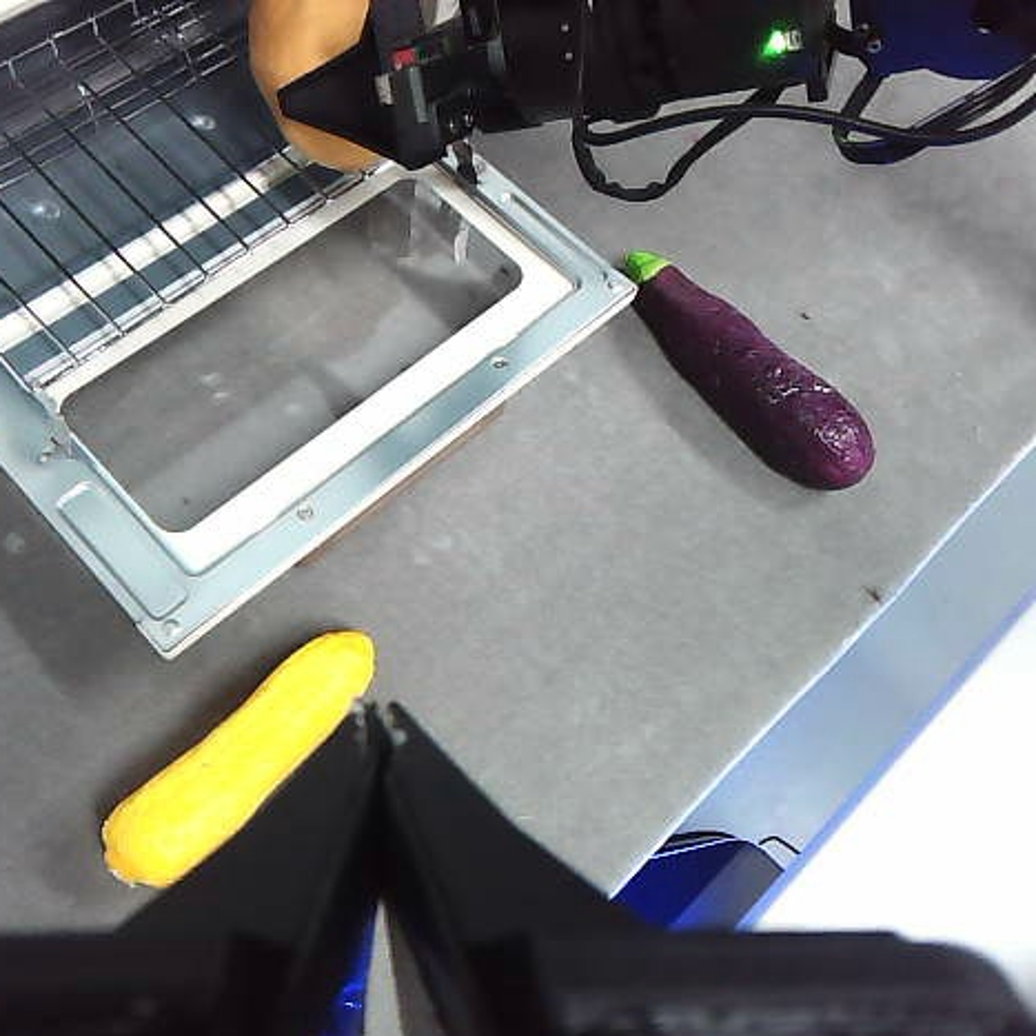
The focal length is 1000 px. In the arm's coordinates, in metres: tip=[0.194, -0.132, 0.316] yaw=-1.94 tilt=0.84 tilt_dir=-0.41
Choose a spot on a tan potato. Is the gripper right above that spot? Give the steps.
Tan potato: pixel (300, 67)
Spot straight below the gripper: (352, 977)
Offset right in the picture ≈ -0.024 m
Offset up in the picture ≈ 0.338 m
Picture right, in the arm's axes = (cos(yaw), sin(yaw)) = (cos(-1.94), sin(-1.94)) = (-0.361, -0.933)
Picture up, in the arm's axes = (-sin(yaw), cos(yaw)) = (0.933, -0.361)
Move = offset right × picture right + offset up × picture up = -0.024 × (-0.361, -0.933) + 0.338 × (0.933, -0.361) = (0.324, -0.100) m
Goal = tip + move = (0.194, -0.132) + (0.324, -0.100) = (0.518, -0.232) m
Distance to move = √(0.324² + (-0.100)²) = 0.339 m
Lined up (within 0.02 m)? 0.339 ≥ 0.02, so no
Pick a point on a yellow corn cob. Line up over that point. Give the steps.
Yellow corn cob: pixel (236, 757)
Spot straight below the gripper: (352, 977)
Offset right in the picture ≈ -0.045 m
Offset up in the picture ≈ 0.075 m
Picture right, in the arm's axes = (cos(yaw), sin(yaw)) = (cos(-1.94), sin(-1.94)) = (-0.361, -0.933)
Picture up, in the arm's axes = (-sin(yaw), cos(yaw)) = (0.933, -0.361)
Move = offset right × picture right + offset up × picture up = -0.045 × (-0.361, -0.933) + 0.075 × (0.933, -0.361) = (0.086, 0.015) m
Goal = tip + move = (0.194, -0.132) + (0.086, 0.015) = (0.280, -0.117) m
Distance to move = √(0.086² + 0.015²) = 0.087 m
Already lined up (within 0.02 m)? 0.087 ≥ 0.02, so no
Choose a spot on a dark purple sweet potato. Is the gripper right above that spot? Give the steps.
Dark purple sweet potato: pixel (755, 378)
Spot straight below the gripper: (352, 977)
Offset right in the picture ≈ 0.194 m
Offset up in the picture ≈ 0.263 m
Picture right, in the arm's axes = (cos(yaw), sin(yaw)) = (cos(-1.94), sin(-1.94)) = (-0.361, -0.933)
Picture up, in the arm's axes = (-sin(yaw), cos(yaw)) = (0.933, -0.361)
Move = offset right × picture right + offset up × picture up = 0.194 × (-0.361, -0.933) + 0.263 × (0.933, -0.361) = (0.175, -0.276) m
Goal = tip + move = (0.194, -0.132) + (0.175, -0.276) = (0.369, -0.408) m
Distance to move = √(0.175² + (-0.276)²) = 0.327 m
Lined up (within 0.02 m)? 0.327 ≥ 0.02, so no
